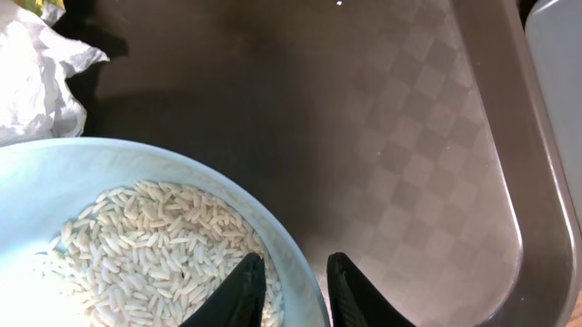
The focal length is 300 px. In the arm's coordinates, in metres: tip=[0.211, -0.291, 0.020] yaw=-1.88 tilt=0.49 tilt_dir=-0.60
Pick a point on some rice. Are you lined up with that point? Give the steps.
Rice: pixel (158, 241)
Where the gripper would land: (285, 256)
Error right in the picture ≈ -0.045 m
Error up in the picture ≈ 0.006 m
Picture right, in the arm's axes = (cos(yaw), sin(yaw)) = (cos(-1.88), sin(-1.88)) = (-0.304, -0.953)
Picture up, in the arm's axes = (-sin(yaw), cos(yaw)) = (0.953, -0.304)
Move = error right * picture right + error up * picture up = -0.045 * (-0.304, -0.953) + 0.006 * (0.953, -0.304) = (0.019, 0.041) m
Goal = tip + move = (0.211, -0.291) + (0.019, 0.041) = (0.230, -0.250) m
Length of the move = sqrt(0.019^2 + 0.041^2) = 0.045 m
Lined up (within 0.02 m)? 0.045 >= 0.02, so no
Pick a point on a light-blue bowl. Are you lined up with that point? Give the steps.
Light-blue bowl: pixel (57, 172)
Where the gripper would land: (285, 256)
Error right in the picture ≈ -0.074 m
Error up in the picture ≈ 0.030 m
Picture right, in the arm's axes = (cos(yaw), sin(yaw)) = (cos(-1.88), sin(-1.88)) = (-0.304, -0.953)
Picture up, in the arm's axes = (-sin(yaw), cos(yaw)) = (0.953, -0.304)
Move = error right * picture right + error up * picture up = -0.074 * (-0.304, -0.953) + 0.030 * (0.953, -0.304) = (0.051, 0.061) m
Goal = tip + move = (0.211, -0.291) + (0.051, 0.061) = (0.262, -0.230) m
Length of the move = sqrt(0.051^2 + 0.061^2) = 0.080 m
Lined up (within 0.02 m)? 0.080 >= 0.02, so no
